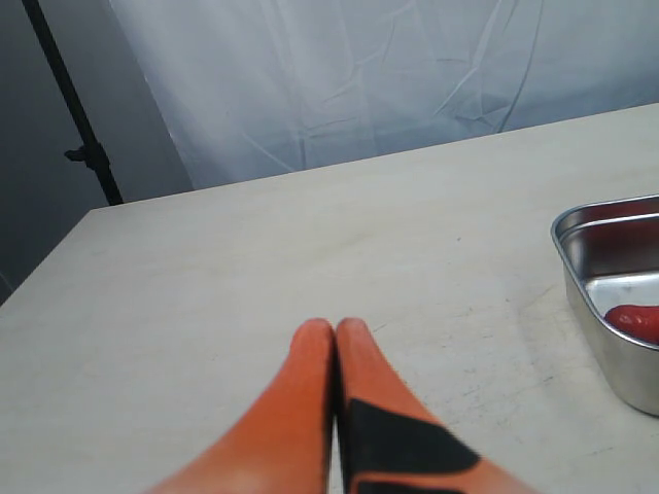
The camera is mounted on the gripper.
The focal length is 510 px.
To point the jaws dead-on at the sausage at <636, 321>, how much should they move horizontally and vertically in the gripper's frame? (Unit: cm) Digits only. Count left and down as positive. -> -19.7, 10.3
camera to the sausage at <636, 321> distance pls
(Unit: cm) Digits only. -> 32.9
